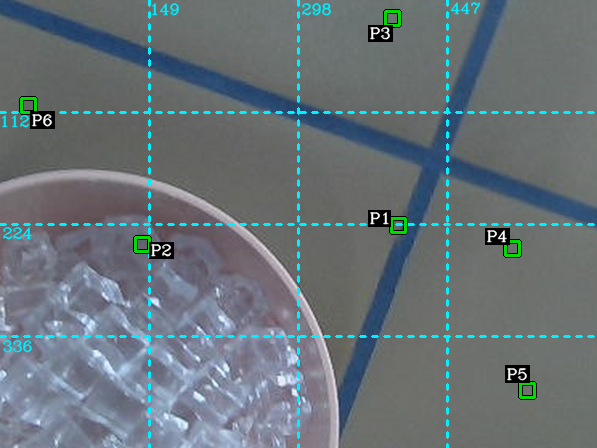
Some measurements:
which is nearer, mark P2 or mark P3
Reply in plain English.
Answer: Mark P2, it seems.
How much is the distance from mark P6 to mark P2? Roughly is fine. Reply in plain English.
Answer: ~11 centimeters
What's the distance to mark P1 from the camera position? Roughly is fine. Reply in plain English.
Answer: I'd say 39 centimeters.
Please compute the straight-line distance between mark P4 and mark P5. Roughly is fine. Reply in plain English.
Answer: roughly 7 centimeters
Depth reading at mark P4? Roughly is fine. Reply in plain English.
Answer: It's 39 centimeters away.
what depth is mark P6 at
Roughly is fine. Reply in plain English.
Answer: Depth: 38 centimeters.
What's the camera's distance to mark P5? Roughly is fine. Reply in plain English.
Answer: Roughly 39 centimeters.
